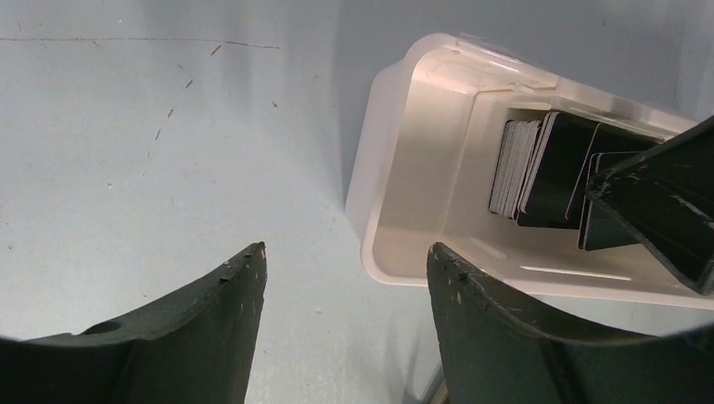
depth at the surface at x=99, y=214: 0.179 meters.
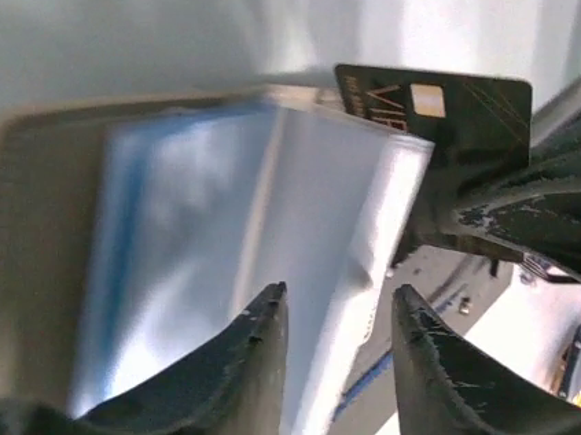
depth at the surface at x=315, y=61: 0.172 meters.
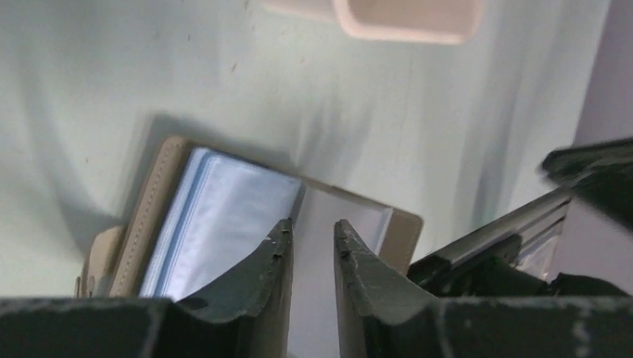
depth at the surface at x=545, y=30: 0.402 meters.
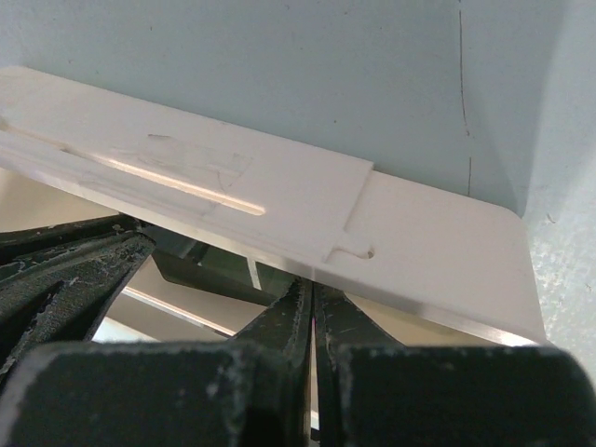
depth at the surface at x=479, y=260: 0.116 meters.
